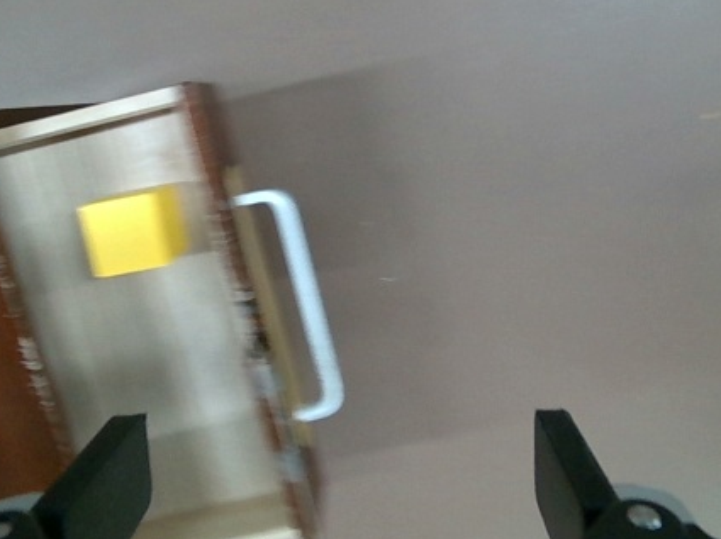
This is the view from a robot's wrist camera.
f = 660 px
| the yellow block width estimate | 6 cm |
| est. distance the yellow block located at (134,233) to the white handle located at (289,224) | 10 cm |
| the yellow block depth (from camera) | 43 cm |
